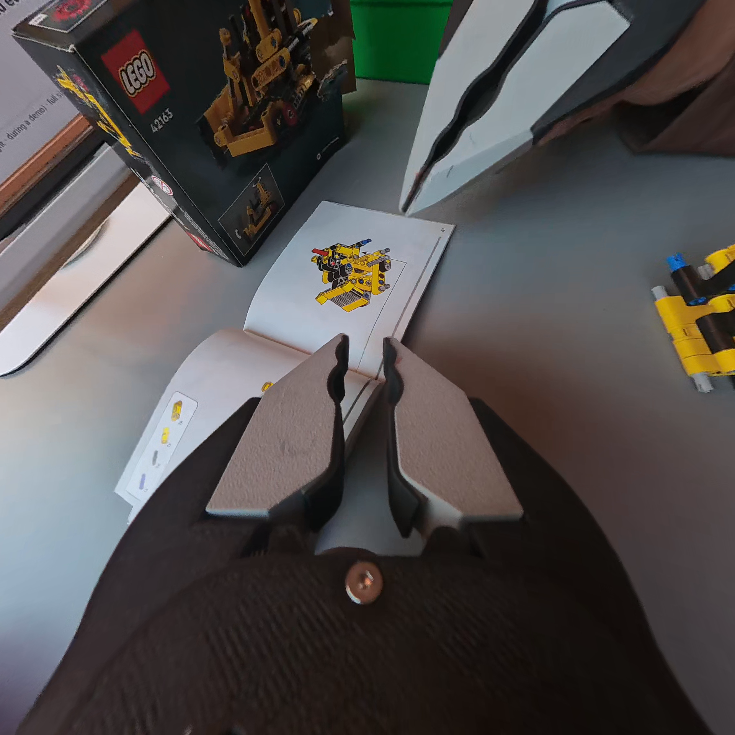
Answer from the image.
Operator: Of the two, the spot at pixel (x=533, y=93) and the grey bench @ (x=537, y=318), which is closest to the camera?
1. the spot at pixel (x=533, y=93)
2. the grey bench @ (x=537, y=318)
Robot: 1
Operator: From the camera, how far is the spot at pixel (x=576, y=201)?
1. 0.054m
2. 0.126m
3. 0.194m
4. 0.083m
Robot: 3
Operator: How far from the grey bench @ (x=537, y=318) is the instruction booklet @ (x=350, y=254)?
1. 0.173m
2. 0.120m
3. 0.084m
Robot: 2
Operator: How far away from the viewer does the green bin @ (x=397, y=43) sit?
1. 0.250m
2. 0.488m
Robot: 1
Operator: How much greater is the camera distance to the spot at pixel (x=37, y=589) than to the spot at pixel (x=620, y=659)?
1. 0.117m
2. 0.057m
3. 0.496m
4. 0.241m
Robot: 1
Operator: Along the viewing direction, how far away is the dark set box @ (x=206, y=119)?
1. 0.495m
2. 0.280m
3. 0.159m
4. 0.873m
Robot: 3
